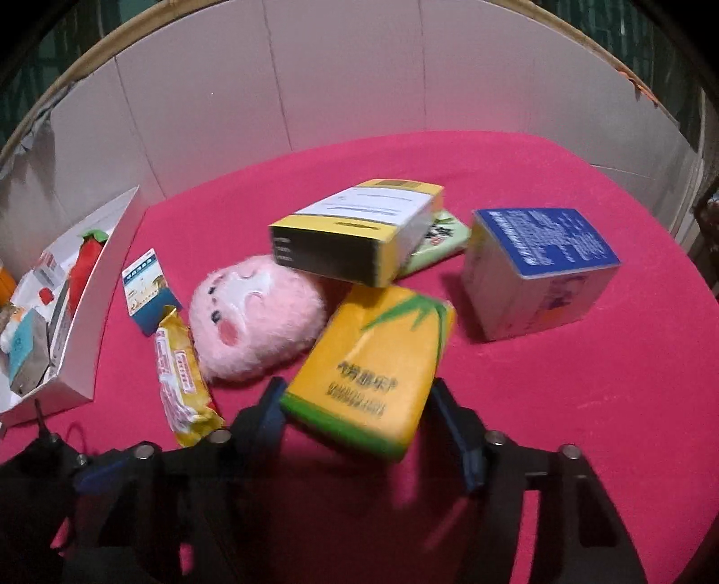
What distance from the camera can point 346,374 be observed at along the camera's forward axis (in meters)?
0.103

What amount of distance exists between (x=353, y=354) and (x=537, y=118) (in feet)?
1.728

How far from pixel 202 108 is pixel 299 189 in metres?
0.184

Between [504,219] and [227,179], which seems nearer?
[504,219]

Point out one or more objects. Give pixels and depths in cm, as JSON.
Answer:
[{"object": "pink plush", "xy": [255, 319], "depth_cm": 11.1}, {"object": "magenta cloth", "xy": [539, 179], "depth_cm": 23.3}, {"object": "yellow tissue pack", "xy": [372, 373], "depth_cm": 10.2}, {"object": "curved white panel backdrop", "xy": [351, 81], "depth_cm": 25.6}, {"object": "blue-topped box", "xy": [539, 265], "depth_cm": 9.5}, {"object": "yellow-black box", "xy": [354, 234], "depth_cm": 9.9}]

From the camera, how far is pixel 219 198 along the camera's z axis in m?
0.263

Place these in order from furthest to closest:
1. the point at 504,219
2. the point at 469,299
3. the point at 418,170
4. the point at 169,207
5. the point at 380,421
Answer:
the point at 169,207, the point at 418,170, the point at 469,299, the point at 504,219, the point at 380,421

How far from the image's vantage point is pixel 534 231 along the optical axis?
0.108 m

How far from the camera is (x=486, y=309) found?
129mm

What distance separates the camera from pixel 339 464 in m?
0.105

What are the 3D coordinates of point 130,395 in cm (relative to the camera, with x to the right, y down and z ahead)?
(-14.7, 5.7, 13.0)

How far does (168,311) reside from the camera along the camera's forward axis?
136mm

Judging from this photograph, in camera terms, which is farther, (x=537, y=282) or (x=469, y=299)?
(x=469, y=299)

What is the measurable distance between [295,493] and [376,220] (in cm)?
12.2

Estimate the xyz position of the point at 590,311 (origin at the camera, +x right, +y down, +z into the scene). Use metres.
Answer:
(0.154, 0.001, 0.132)

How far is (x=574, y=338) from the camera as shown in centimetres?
12.4

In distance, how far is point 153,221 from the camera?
266mm

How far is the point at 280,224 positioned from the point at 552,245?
0.125 metres
